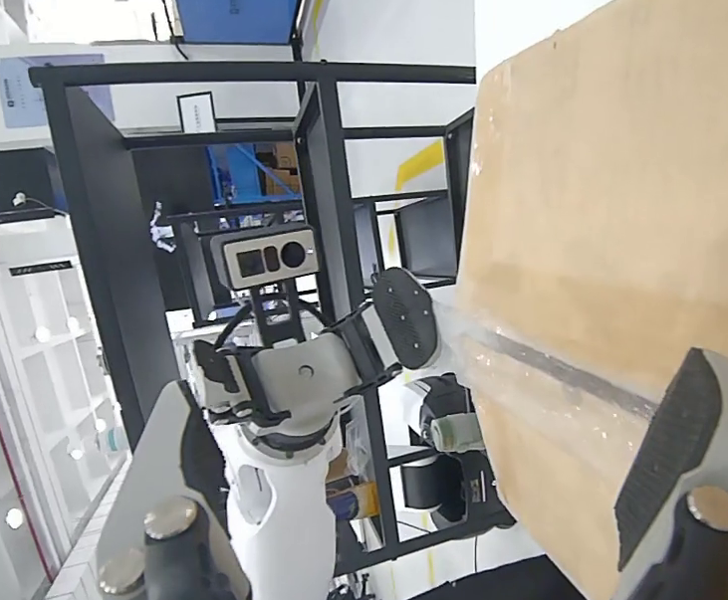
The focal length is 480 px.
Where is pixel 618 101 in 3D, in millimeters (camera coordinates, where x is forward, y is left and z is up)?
(145, -79, 62)

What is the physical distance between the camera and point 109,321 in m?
0.677

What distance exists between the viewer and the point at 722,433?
0.230ft

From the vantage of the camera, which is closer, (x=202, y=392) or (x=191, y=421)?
(x=191, y=421)

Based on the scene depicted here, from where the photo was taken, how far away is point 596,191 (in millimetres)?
157

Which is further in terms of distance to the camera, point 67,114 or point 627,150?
point 67,114

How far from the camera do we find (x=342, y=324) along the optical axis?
304 millimetres

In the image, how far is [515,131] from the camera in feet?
0.674

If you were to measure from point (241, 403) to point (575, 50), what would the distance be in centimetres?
23.0

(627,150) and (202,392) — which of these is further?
(202,392)

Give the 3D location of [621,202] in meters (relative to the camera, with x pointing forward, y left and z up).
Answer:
(0.145, -0.081, 0.030)

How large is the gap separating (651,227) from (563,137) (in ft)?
0.186

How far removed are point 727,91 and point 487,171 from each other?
5.03 inches

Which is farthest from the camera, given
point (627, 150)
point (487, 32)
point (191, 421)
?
point (487, 32)

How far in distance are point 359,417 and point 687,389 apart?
29.28 inches

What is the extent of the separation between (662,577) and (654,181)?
112 millimetres

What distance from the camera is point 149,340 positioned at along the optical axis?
798 mm

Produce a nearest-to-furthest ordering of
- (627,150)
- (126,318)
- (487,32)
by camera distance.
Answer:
(627,150), (487,32), (126,318)

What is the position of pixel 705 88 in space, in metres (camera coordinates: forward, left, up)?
(0.113, -0.087, 0.055)

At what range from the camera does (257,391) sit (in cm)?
28.1

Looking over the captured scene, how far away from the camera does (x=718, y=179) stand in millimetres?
110

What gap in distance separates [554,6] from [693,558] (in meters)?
0.479

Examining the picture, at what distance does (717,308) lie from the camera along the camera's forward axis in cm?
11.2
